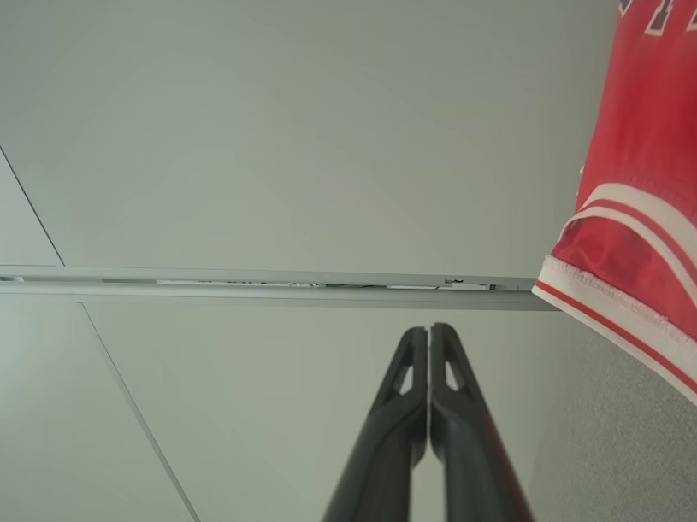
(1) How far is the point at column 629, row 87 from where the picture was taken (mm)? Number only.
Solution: 167
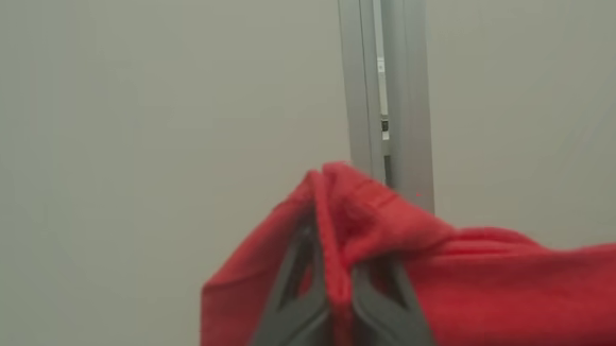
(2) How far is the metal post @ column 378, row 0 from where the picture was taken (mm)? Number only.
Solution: 451
